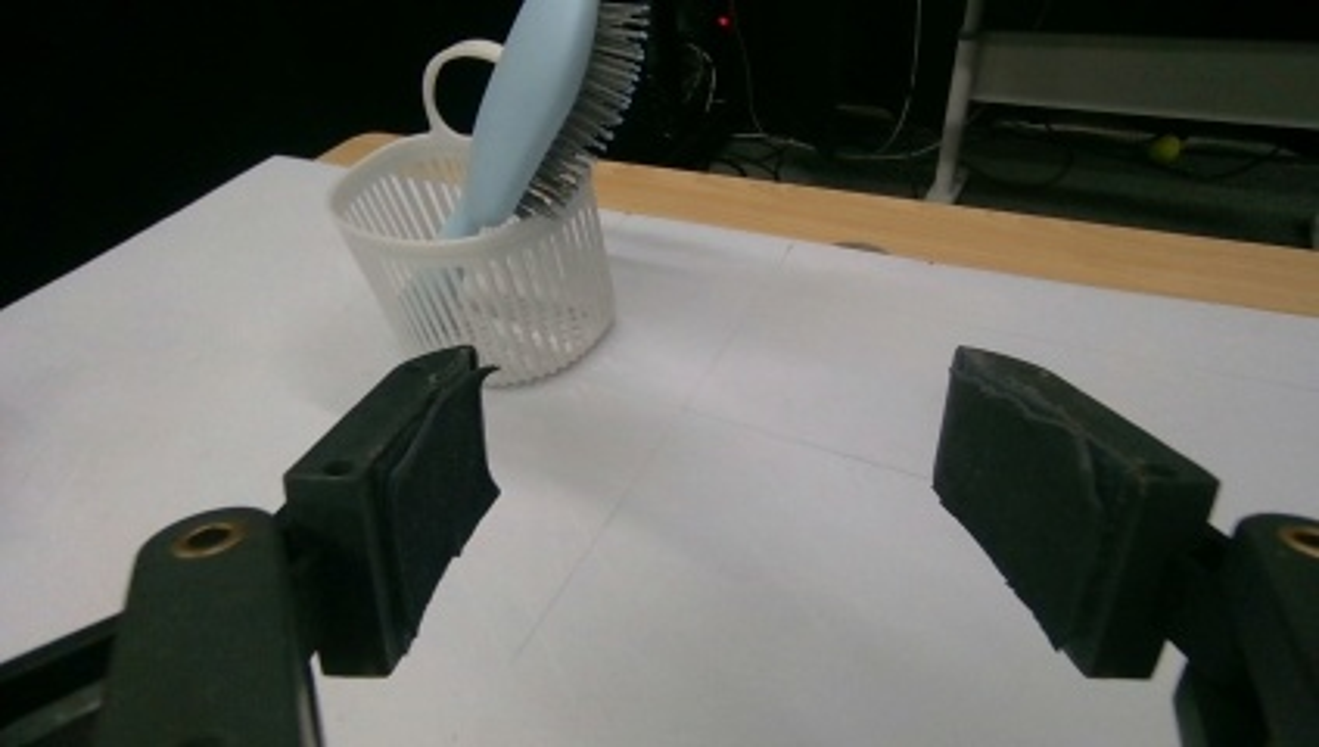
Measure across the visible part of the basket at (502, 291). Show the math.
Real size ≈ 15.6 cm
Edges: (336, 184), (609, 326)
Size in the image = √((609 - 336)² + (326 - 184)²) = 308 px
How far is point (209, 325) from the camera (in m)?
0.44
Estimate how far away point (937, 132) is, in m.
1.88
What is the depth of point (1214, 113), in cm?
132.0
